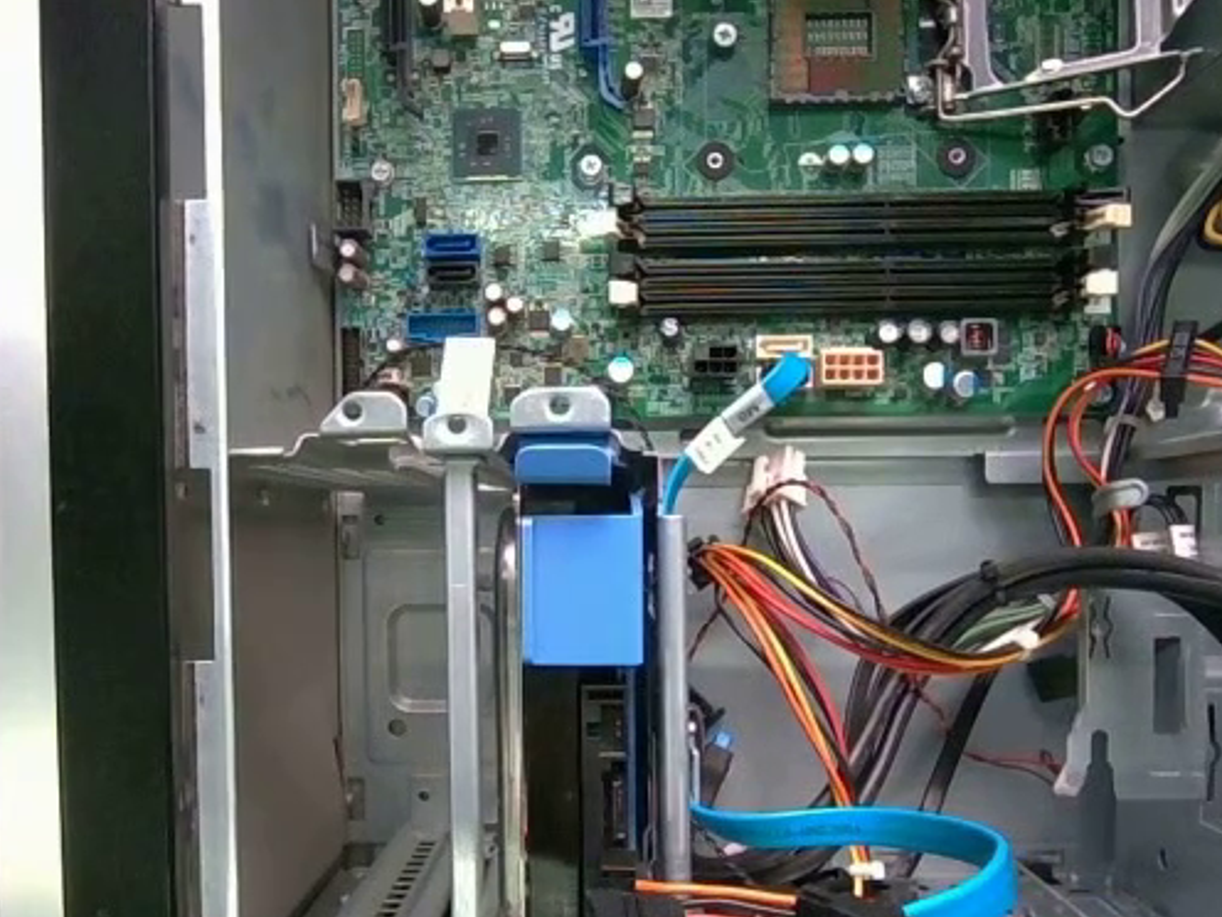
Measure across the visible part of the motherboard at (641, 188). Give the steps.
True size ≈ 23.6 cm
Edge pixels: (338, 188), (1117, 188)
Size in the image = 1117 - 338 = 779 px
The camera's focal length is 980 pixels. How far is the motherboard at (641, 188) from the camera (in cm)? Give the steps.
Depth = focal length · true size / size in the image = 980 · 23.6 / 779 = 29.7 cm
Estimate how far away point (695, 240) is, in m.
0.297
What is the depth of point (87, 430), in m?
0.155
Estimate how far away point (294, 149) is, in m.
0.274
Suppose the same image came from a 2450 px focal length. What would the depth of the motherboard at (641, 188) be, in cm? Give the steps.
Depth = focal length · true size / size in the image = 2450 · 23.6 / 779 = 74.2 cm
